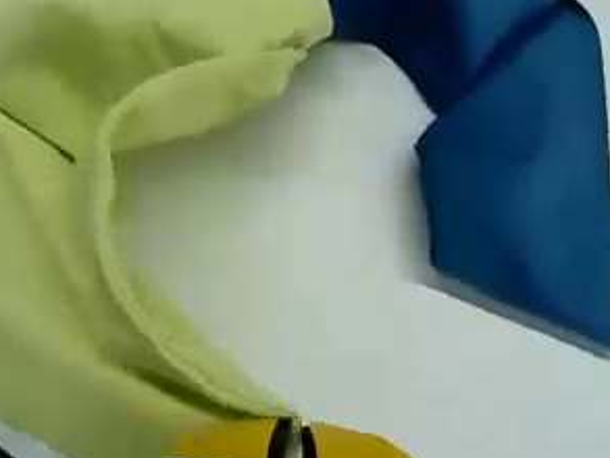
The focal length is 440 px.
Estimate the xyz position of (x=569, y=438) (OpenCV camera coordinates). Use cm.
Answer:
(10.1, 7.9, 13.1)

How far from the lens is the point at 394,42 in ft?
0.555

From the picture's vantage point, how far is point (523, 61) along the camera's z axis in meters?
0.158

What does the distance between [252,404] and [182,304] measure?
44 millimetres

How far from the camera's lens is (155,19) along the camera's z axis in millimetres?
124

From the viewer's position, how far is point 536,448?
0.130 metres

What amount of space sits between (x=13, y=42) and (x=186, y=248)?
112 mm

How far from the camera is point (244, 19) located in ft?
0.418

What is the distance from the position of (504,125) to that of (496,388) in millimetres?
96

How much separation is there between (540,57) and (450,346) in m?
0.126

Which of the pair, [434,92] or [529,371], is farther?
[434,92]

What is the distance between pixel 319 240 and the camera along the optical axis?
5.98 inches

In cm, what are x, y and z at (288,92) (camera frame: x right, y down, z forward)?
(-0.6, -5.4, 16.8)

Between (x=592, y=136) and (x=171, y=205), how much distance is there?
17.6 centimetres

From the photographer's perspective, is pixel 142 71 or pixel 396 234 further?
pixel 396 234

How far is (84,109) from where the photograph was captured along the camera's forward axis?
0.143 metres

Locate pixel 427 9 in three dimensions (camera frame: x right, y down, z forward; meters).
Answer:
(0.050, -0.087, 0.156)

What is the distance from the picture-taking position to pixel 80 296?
13.2 centimetres

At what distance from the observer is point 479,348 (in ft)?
0.465

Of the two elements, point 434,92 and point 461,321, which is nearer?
point 461,321

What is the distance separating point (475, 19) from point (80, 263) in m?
0.173
